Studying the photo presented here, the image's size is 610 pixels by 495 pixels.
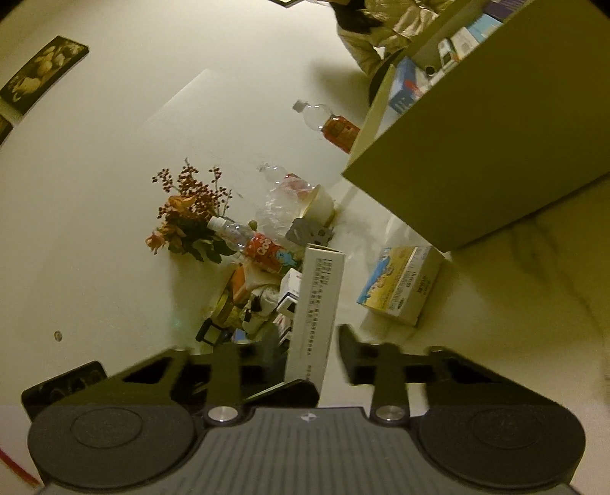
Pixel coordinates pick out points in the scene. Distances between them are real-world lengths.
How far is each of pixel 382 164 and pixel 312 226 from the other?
381mm

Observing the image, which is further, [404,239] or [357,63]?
[357,63]

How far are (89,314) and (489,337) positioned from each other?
862 mm

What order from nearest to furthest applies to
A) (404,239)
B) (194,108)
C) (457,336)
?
(457,336) < (404,239) < (194,108)

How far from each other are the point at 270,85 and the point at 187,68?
1.110 feet

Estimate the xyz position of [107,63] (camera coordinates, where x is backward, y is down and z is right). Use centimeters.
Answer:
(-69.7, -79.1, -79.1)

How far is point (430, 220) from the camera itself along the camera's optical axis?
19.6cm

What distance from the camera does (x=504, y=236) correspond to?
171 mm

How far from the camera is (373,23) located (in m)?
0.820

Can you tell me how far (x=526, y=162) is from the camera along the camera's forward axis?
0.399 feet

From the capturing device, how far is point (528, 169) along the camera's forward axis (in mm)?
124

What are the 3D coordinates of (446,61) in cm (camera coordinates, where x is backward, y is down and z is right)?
(-20.9, -20.4, 14.0)

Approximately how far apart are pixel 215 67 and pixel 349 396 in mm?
1144

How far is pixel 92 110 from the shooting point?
66.9 cm

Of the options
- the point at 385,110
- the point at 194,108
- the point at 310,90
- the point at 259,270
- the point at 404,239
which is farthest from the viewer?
the point at 310,90

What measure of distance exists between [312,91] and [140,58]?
72.4cm

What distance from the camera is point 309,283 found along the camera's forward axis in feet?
0.463

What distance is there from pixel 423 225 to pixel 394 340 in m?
0.099

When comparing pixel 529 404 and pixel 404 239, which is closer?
pixel 529 404

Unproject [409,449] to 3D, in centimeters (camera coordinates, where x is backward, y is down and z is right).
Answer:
(-4.4, 3.6, 2.0)

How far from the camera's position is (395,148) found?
158 millimetres

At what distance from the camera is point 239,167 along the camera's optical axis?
84.0 cm

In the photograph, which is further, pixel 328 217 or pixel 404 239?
pixel 328 217
